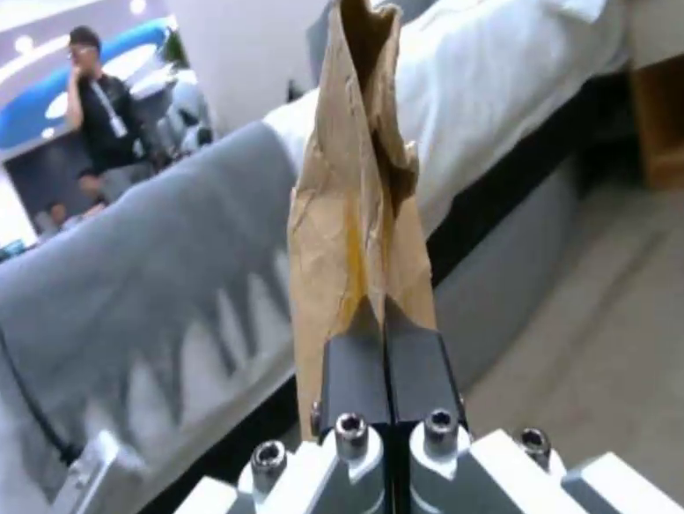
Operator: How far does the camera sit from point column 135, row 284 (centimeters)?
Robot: 56.3 cm
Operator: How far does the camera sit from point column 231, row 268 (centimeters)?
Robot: 62.0 cm
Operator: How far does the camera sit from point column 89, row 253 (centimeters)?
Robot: 54.8 cm
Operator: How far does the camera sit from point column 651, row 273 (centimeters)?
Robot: 93.4 cm
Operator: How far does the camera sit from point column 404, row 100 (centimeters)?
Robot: 78.7 cm
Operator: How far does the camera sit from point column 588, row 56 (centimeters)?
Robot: 105.2 cm
